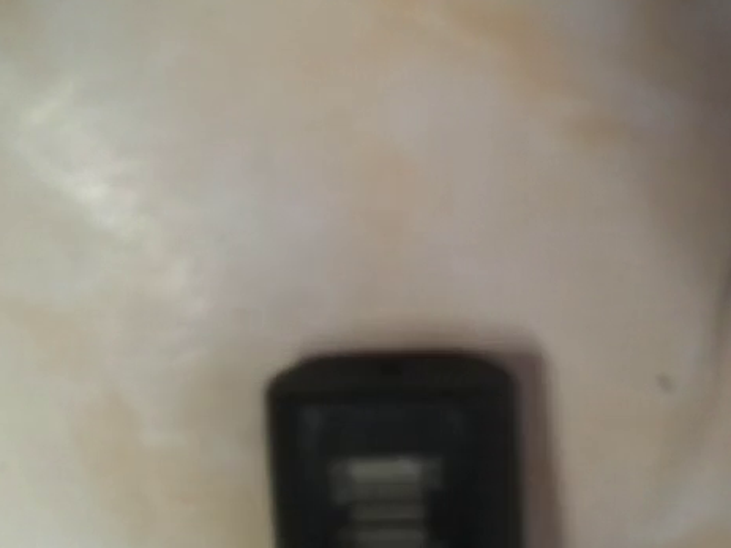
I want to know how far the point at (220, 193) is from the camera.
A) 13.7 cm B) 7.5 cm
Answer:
B
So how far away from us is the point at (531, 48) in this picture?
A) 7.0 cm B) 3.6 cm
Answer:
A
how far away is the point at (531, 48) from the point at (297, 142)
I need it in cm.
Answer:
2.3 cm
